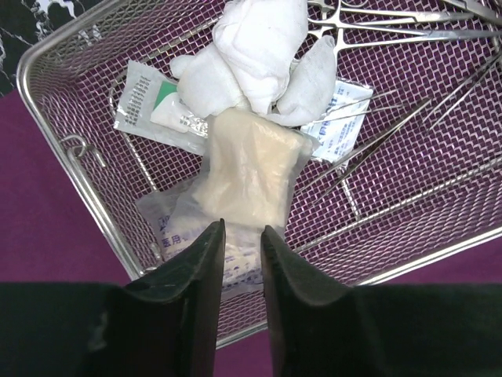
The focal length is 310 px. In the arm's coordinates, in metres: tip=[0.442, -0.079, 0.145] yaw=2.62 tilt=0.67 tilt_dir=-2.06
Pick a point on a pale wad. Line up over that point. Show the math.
Pale wad: pixel (251, 169)
Where the gripper would land: (247, 188)
Gap right in the image ≈ 0.003 m
Gap up in the image ≈ 0.015 m
Image right, in the arm's axes = (cos(yaw), sin(yaw)) = (cos(2.62), sin(2.62)) = (-0.867, 0.498)
Image up, in the arm's axes = (-sin(yaw), cos(yaw)) = (-0.498, -0.867)
Move = gap right × image right + gap up × image up = 0.003 × (-0.867, 0.498) + 0.015 × (-0.498, -0.867) = (-0.010, -0.012) m
New position = tip + move = (0.442, -0.079) + (-0.010, -0.012) = (0.432, -0.091) m
Length of the move = √((-0.010)² + (-0.012)²) = 0.016 m
Lined up before the move (within 0.02 m)? 0.016 < 0.02, so yes
